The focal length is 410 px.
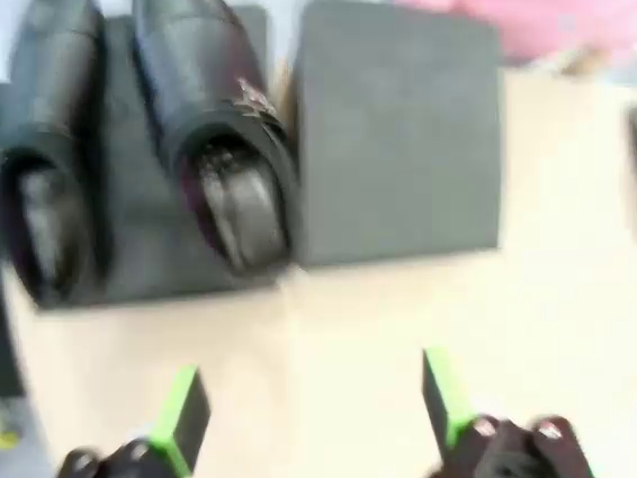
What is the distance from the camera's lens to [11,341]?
0.754 m

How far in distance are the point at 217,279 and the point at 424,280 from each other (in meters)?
0.234

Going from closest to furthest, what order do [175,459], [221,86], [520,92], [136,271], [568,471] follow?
[568,471] → [175,459] → [221,86] → [136,271] → [520,92]

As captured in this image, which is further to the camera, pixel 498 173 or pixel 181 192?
pixel 498 173

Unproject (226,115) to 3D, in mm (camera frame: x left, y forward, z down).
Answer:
(50, 217, -69)

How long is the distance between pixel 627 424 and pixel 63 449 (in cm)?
111.2

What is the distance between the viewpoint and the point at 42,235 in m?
0.215

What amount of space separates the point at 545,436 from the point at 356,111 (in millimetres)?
301

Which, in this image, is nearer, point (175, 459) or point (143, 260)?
point (175, 459)

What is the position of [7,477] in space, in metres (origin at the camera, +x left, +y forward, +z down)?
(1.172, 1.023, 0.891)

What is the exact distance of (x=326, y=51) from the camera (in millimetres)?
325

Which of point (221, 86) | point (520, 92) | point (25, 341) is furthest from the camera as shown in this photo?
point (520, 92)

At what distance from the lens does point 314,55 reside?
0.323m

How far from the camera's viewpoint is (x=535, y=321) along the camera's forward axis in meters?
0.484

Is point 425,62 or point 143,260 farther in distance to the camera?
point 425,62

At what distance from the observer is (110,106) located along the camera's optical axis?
0.283 metres

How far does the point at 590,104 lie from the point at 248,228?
62.3cm

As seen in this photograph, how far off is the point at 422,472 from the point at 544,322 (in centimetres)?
25.4

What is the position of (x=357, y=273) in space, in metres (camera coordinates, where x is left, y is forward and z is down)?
(-0.041, 0.428, 0.036)

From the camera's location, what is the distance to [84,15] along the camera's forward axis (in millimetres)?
243

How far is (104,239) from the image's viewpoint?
298mm

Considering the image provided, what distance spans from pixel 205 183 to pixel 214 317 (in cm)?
19.6

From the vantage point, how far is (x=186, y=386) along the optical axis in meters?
0.125
